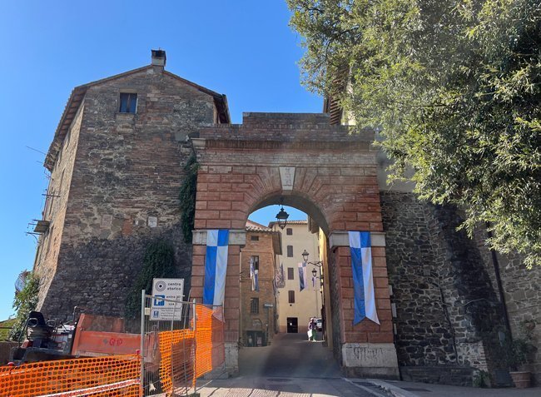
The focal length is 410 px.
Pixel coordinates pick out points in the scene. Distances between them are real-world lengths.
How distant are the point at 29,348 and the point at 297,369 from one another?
25.4 feet

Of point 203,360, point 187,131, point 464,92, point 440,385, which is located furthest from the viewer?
point 187,131

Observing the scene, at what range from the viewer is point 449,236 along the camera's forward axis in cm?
1338

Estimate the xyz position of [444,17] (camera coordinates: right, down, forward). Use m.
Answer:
(3.11, -3.23, 7.38)

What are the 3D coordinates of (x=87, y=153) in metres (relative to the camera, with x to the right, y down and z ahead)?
(-7.47, -1.84, 16.92)

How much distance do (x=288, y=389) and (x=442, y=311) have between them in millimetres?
6313

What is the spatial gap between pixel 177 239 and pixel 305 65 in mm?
7894

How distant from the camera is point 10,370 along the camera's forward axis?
5.30 meters

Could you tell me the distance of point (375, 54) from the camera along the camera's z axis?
1028cm

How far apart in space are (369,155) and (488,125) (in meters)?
7.08

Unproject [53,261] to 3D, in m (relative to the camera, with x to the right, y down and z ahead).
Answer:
(-8.29, 2.42, 15.83)

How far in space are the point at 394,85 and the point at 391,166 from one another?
246cm

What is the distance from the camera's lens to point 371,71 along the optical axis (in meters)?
11.0

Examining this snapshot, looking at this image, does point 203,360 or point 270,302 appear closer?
point 203,360

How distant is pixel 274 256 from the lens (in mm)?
36656

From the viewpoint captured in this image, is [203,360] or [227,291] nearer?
[203,360]

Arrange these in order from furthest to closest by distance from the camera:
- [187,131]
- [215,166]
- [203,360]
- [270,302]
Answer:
1. [270,302]
2. [187,131]
3. [215,166]
4. [203,360]

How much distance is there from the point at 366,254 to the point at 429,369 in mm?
3723

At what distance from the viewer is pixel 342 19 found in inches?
444

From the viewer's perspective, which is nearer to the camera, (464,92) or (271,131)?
(464,92)

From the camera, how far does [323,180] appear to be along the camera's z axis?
1382 cm

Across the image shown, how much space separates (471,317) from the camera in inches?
477

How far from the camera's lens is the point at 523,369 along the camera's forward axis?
11383mm
